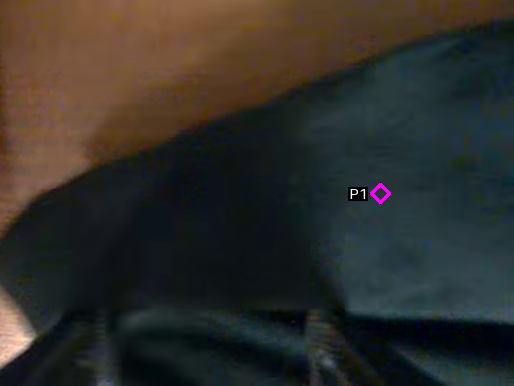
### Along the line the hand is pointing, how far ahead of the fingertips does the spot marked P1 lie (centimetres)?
Estimated 2.9 cm.

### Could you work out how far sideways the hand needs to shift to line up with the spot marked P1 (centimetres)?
Should be 5.6 cm right.

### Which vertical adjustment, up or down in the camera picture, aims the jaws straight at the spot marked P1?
Go up to aim at the spot marked P1.

